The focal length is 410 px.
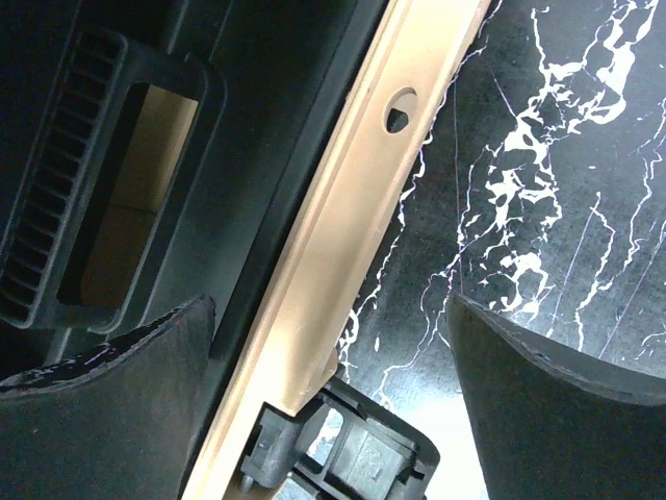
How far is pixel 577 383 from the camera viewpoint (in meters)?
0.07

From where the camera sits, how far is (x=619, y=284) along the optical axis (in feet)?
0.83

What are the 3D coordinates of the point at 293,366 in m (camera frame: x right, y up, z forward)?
(-0.015, -0.038, 0.140)

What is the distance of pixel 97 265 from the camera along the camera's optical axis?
21.7cm

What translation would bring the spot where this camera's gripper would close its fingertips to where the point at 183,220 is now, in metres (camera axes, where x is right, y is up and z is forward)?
(-0.078, 0.037, 0.062)

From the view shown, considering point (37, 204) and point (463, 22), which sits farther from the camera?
point (37, 204)

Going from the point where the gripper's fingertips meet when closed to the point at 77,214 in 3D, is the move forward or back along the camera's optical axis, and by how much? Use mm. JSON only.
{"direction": "forward", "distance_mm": 31}

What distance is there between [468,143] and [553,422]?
23.8cm

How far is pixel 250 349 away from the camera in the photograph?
140 mm

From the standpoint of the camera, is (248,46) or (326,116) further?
(248,46)

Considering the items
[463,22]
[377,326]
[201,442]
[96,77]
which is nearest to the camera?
[463,22]

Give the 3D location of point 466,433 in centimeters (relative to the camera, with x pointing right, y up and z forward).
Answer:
(9.0, -12.4, 28.0)

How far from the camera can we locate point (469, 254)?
28.1 centimetres

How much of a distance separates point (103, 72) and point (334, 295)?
13.7 centimetres

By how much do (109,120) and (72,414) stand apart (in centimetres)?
14.5

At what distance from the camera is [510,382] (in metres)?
0.09

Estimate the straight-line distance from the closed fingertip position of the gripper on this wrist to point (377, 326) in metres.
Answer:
0.16

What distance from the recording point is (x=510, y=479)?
0.313 feet

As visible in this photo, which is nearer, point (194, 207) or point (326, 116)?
point (326, 116)

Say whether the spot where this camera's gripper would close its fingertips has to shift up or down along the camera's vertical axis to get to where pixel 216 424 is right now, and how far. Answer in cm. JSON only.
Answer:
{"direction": "down", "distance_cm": 4.1}

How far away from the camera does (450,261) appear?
0.28 meters

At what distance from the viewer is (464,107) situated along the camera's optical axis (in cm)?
28.3

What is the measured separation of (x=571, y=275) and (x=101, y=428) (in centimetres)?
27.1

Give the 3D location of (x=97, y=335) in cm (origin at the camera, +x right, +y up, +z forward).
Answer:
(-12.9, -4.4, 21.8)

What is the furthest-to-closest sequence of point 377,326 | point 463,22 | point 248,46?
1. point 377,326
2. point 248,46
3. point 463,22

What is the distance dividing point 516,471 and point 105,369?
0.301ft

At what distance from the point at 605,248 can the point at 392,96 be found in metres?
0.20
